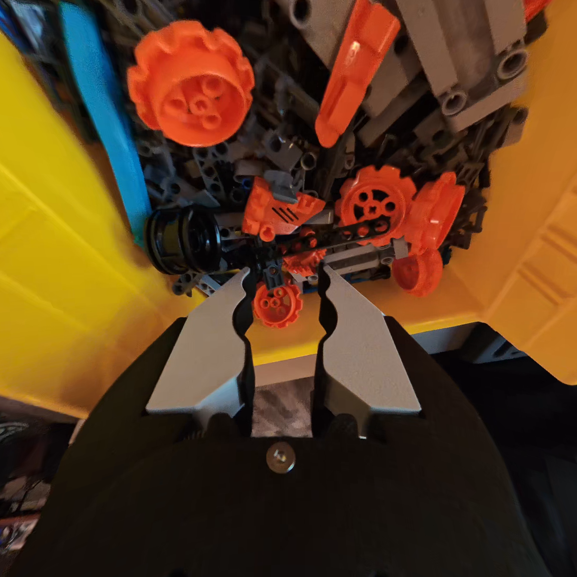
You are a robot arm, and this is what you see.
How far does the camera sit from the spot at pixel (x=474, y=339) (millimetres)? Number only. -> 286
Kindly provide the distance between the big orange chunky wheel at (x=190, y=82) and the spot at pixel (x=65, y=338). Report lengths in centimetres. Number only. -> 9.5
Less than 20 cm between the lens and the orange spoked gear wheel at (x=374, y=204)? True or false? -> true
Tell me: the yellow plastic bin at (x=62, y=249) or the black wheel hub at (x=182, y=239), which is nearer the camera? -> yellow plastic bin
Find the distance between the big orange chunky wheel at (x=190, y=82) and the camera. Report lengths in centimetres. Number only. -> 7.5
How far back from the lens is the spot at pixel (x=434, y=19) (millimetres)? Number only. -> 68
